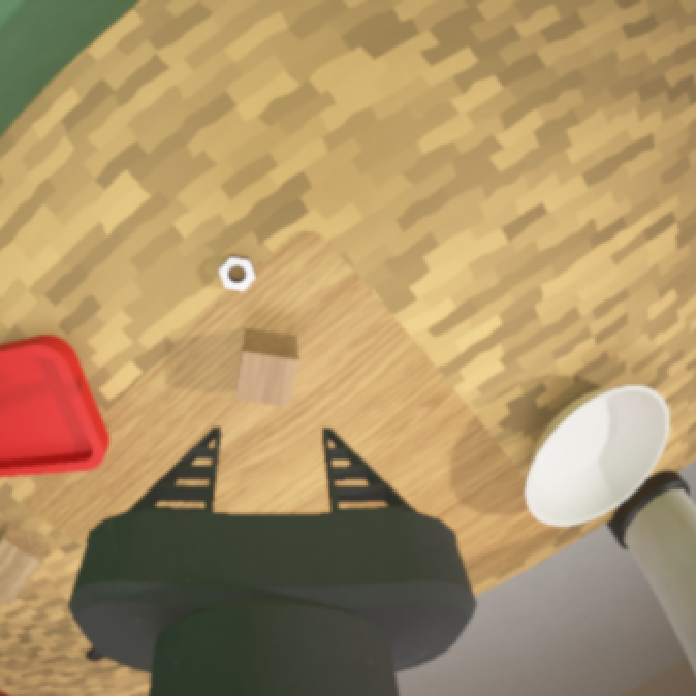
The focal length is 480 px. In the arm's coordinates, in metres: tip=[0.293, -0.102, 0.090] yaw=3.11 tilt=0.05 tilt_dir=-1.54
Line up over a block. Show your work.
Block: at (267, 368)
Where the gripper would land: (272, 357)
Offset right in the image ≈ -0.002 m
Offset up in the image ≈ -0.007 m
Image right, in the arm's axes = (cos(yaw), sin(yaw)) = (cos(3.11), sin(3.11)) = (-1.000, 0.032)
Image up, in the arm's axes = (-sin(yaw), cos(yaw)) = (-0.032, -1.000)
Move = offset right × image right + offset up × image up = -0.002 × (-1.000, 0.032) + (-0.007) × (-0.032, -1.000) = (0.002, 0.007) m
Goal = tip + move = (0.293, -0.102) + (0.002, 0.007) = (0.295, -0.095) m
Length of the move = √(0.002² + 0.007²) = 0.007 m
Already lined up (within 0.02 m)? 0.007 < 0.02, so yes
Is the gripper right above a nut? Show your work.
Nut: at (236, 281)
Where the gripper would land: (272, 357)
Offset right in the image ≈ -0.019 m
Offset up in the image ≈ 0.031 m
Image right, in the arm's axes = (cos(yaw), sin(yaw)) = (cos(3.11), sin(3.11)) = (-1.000, 0.032)
Image up, in the arm's axes = (-sin(yaw), cos(yaw)) = (-0.032, -1.000)
Move = offset right × image right + offset up × image up = -0.019 × (-1.000, 0.032) + 0.031 × (-0.032, -1.000) = (0.018, -0.032) m
Goal = tip + move = (0.293, -0.102) + (0.018, -0.032) = (0.311, -0.134) m
Length of the move = √(0.018² + (-0.032)²) = 0.037 m
Lined up (within 0.02 m)? 0.037 ≥ 0.02, so no
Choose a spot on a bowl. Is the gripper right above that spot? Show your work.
Bowl: at (595, 453)
Where the gripper would land: (272, 357)
Offset right in the image ≈ 0.252 m
Offset up in the image ≈ -0.093 m
Image right, in the arm's axes = (cos(yaw), sin(yaw)) = (cos(3.11), sin(3.11)) = (-1.000, 0.032)
Image up, in the arm's axes = (-sin(yaw), cos(yaw)) = (-0.032, -1.000)
Move = offset right × image right + offset up × image up = 0.252 × (-1.000, 0.032) + (-0.093) × (-0.032, -1.000) = (-0.249, 0.101) m
Goal = tip + move = (0.293, -0.102) + (-0.249, 0.101) = (0.044, -0.001) m
Length of the move = √((-0.249)² + 0.101²) = 0.269 m
Lined up (within 0.02 m)? 0.269 ≥ 0.02, so no
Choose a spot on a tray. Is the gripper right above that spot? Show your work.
Tray: at (15, 409)
Where the gripper would land: (272, 357)
Offset right in the image ≈ -0.173 m
Offset up in the image ≈ -0.056 m
Image right, in the arm's axes = (cos(yaw), sin(yaw)) = (cos(3.11), sin(3.11)) = (-1.000, 0.032)
Image up, in the arm's axes = (-sin(yaw), cos(yaw)) = (-0.032, -1.000)
Move = offset right × image right + offset up × image up = -0.173 × (-1.000, 0.032) + (-0.056) × (-0.032, -1.000) = (0.175, 0.050) m
Goal = tip + move = (0.293, -0.102) + (0.175, 0.050) = (0.468, -0.052) m
Length of the move = √(0.175² + 0.050²) = 0.182 m
Lined up (within 0.02 m)? 0.182 ≥ 0.02, so no
